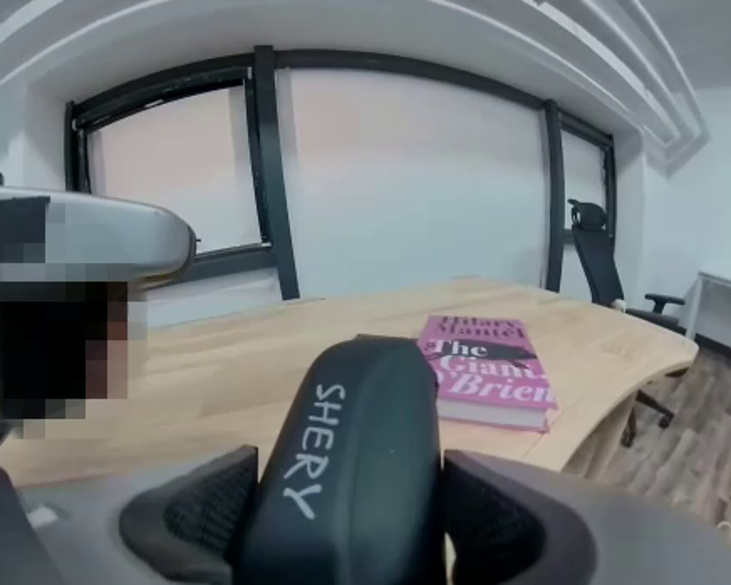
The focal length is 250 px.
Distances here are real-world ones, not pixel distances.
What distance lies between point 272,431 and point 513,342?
1.076 ft

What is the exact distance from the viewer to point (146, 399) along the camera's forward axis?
282mm

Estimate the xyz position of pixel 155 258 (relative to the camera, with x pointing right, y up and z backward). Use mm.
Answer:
(-77, 15, -77)

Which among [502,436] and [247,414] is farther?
[247,414]

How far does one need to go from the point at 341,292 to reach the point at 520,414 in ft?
3.43

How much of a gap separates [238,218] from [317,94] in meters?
0.66

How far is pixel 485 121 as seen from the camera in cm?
126.8

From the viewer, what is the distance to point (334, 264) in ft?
3.85

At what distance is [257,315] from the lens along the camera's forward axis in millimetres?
664

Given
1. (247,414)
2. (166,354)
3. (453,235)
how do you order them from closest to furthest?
(247,414), (166,354), (453,235)

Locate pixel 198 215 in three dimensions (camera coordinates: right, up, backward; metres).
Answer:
(-0.700, 0.347, -0.947)

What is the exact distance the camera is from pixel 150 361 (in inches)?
16.29

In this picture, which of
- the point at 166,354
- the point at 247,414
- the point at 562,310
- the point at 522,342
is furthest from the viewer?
the point at 562,310

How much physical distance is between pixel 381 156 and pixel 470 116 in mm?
611

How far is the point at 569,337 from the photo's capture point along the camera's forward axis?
0.39 m

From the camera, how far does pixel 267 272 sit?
3.510 ft

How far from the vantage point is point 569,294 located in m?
1.69

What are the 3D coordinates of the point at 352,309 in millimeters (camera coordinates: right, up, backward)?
(-32, -43, -648)

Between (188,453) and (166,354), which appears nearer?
(188,453)

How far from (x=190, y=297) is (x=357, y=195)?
0.88 m

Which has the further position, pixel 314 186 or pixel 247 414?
pixel 314 186

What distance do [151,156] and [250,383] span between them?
1.15 meters

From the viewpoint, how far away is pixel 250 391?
309mm
